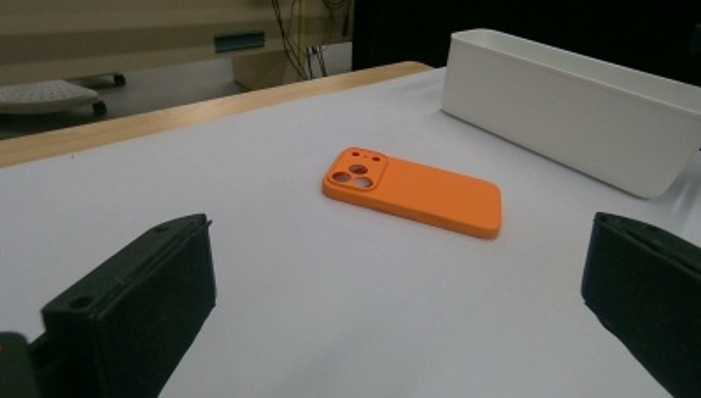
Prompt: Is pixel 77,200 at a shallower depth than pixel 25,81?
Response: yes

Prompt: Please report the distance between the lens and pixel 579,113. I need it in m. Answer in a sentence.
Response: In this image, the depth of pixel 579,113 is roughly 0.378 meters.

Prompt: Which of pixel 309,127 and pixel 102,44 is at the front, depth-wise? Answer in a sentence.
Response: In this photo, of pixel 309,127 and pixel 102,44, the one closer to the camera is pixel 309,127.

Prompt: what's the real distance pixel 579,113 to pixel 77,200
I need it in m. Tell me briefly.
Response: Straight-line distance, pixel 579,113 to pixel 77,200: 0.454 meters.

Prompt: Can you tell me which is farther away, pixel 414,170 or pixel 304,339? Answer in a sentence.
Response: From the camera's viewpoint, the farther of pixel 414,170 and pixel 304,339 is pixel 414,170.

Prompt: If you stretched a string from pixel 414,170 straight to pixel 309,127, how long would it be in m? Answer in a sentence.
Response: Pixel 309,127 lies at a distance from pixel 414,170 of about 0.140 meters.

